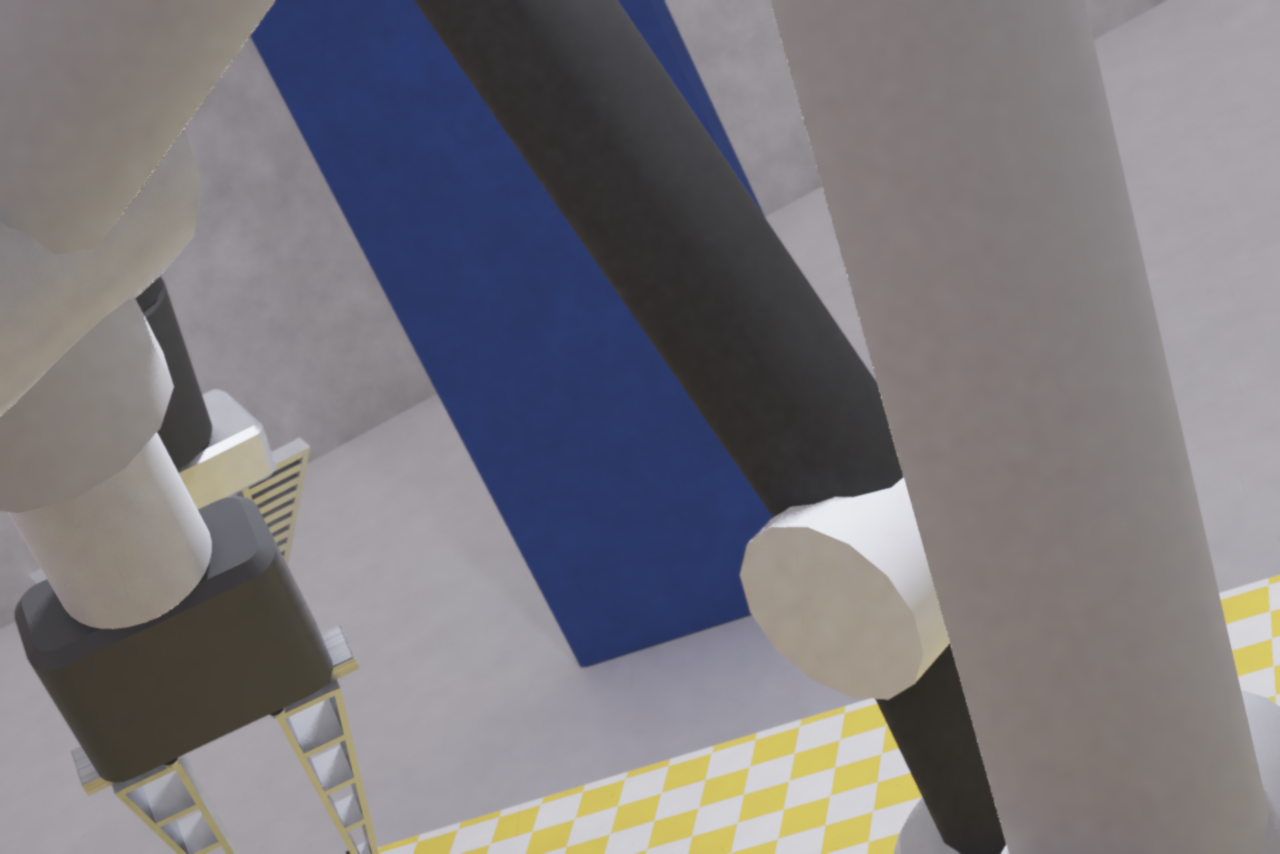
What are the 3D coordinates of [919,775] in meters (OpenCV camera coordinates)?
(0.100, 0.124, 1.068)

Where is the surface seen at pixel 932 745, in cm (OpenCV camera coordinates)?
(10.3, 11.2, 105.1)

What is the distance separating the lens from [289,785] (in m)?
3.10

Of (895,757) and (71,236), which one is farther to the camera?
(895,757)

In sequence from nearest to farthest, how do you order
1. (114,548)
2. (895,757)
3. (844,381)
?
(114,548), (844,381), (895,757)

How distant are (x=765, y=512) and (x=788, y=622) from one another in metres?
1.89

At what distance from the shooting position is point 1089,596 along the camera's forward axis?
2.323ft

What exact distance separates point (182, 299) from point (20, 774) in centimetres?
69.5

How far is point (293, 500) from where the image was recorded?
1355 mm

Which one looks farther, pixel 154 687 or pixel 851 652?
pixel 851 652

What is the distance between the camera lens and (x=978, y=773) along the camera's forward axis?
3.451 ft

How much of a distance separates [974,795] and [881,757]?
0.18 metres

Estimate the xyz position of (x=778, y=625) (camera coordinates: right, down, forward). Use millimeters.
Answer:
(48, 69, 1044)

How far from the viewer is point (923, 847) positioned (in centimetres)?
109.2

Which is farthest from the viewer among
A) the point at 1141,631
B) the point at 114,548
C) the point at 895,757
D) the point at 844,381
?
the point at 895,757

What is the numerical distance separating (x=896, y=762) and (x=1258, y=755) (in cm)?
44.4

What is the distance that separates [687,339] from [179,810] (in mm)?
237

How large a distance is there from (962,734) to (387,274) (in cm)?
187.3

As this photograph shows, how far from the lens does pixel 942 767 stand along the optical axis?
41.53 inches

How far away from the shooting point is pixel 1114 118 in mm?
3752

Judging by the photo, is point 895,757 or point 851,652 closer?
point 851,652

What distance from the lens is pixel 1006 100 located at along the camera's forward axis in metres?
0.65

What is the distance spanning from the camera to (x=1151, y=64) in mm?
3864
